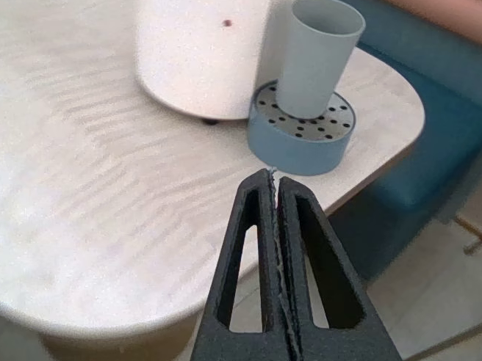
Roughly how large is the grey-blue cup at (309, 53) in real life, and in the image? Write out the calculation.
Real size: about 12.9 cm
Opposite edges: (282, 110), (336, 0)
Size in pixels = sqrt((336 - 282)^2 + (110 - 0)^2) = 123 px
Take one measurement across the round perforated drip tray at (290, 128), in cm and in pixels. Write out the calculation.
Real size: about 11.7 cm
Opposite edges: (249, 120), (348, 140)
Size in pixels = sqrt((348 - 249)^2 + (140 - 120)^2) = 101 px
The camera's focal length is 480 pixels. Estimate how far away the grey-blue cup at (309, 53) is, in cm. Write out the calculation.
Depth = focal length * real size / size in pixels = 480 * 12.9 / 123 = 50.3 cm
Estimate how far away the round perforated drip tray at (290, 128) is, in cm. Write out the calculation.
Depth = focal length * real size / size in pixels = 480 * 11.7 / 101 = 55.6 cm
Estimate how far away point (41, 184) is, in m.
0.510
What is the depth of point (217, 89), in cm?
55.4
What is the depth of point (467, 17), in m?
1.212
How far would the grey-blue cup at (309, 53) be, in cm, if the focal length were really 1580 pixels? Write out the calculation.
Depth = focal length * real size / size in pixels = 1580 * 12.9 / 123 = 165.7 cm
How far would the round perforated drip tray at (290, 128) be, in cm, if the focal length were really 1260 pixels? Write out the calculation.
Depth = focal length * real size / size in pixels = 1260 * 11.7 / 101 = 146.0 cm
